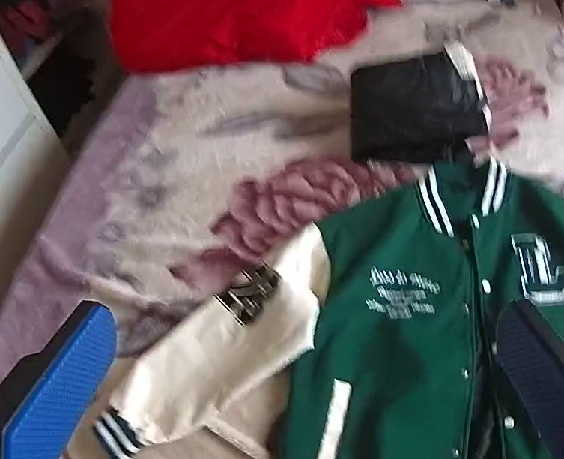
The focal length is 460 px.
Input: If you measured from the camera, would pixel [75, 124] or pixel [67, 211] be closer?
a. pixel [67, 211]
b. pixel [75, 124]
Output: a. pixel [67, 211]
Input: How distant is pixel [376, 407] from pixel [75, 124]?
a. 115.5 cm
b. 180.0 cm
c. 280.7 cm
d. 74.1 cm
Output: b. 180.0 cm
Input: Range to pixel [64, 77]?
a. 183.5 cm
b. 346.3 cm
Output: a. 183.5 cm
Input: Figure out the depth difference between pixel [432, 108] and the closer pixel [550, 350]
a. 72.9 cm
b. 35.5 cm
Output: a. 72.9 cm
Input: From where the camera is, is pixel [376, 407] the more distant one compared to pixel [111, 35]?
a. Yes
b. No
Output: b. No
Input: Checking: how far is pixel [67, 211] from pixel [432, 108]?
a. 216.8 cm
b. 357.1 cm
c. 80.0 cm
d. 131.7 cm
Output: c. 80.0 cm
